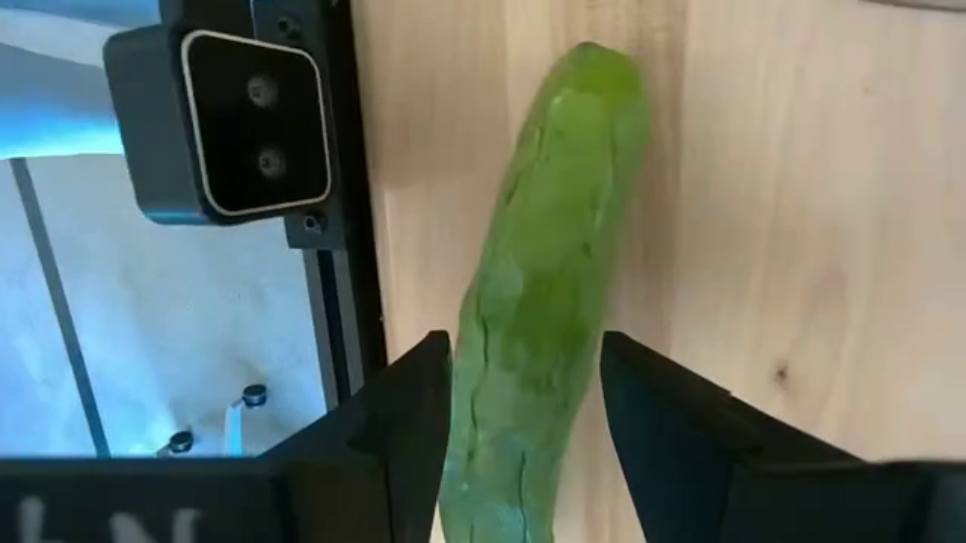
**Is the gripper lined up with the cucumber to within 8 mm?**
no

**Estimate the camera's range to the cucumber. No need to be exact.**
106 mm

